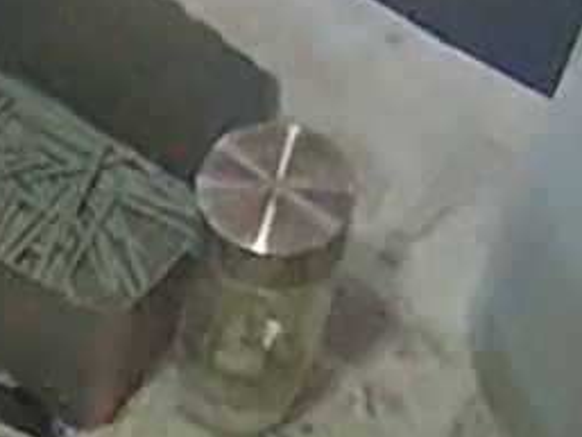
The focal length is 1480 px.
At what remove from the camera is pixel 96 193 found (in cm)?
83.2

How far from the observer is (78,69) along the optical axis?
0.814 metres

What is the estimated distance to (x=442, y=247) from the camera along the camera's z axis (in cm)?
87.0

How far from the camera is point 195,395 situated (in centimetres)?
74.8

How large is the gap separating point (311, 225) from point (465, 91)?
0.368 m

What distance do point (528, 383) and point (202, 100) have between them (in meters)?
0.224

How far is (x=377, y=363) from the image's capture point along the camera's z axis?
809 mm

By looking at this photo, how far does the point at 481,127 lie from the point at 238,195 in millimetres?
347

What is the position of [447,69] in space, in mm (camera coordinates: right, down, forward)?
(98, -95, 954)

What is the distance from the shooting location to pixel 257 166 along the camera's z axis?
0.665m

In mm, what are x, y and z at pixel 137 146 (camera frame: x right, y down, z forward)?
(-87, -41, 832)

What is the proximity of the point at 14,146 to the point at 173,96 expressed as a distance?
0.102 metres

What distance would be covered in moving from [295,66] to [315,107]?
31 millimetres

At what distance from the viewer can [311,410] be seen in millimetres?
782

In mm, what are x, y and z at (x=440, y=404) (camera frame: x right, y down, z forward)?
(78, 98, 799)

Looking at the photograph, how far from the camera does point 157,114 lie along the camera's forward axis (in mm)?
811

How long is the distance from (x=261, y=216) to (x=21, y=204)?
0.765ft

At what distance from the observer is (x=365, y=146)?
0.898m
